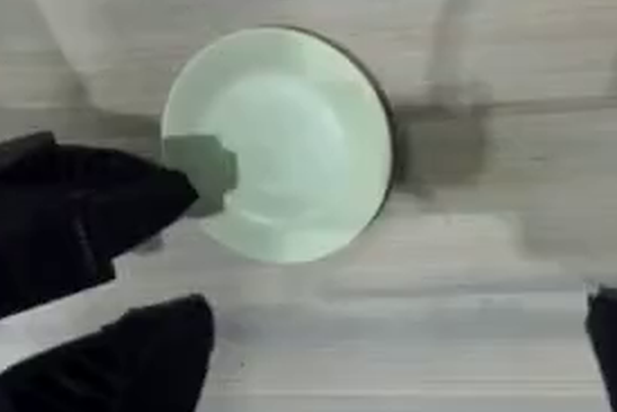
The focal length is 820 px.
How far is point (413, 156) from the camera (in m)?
0.395
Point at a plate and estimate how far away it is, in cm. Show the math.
Position in the image: (278, 120)
Edge pixels: (224, 39), (338, 248)
Size in pixels = sqrt((338 - 224)^2 + (248 - 39)^2) = 238 px
Real size ≈ 11.3 cm
Depth = focal length * real size / size in pixels = 820 * 11.3 / 238 = 38.9 cm
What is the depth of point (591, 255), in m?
0.395
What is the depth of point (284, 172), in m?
0.402
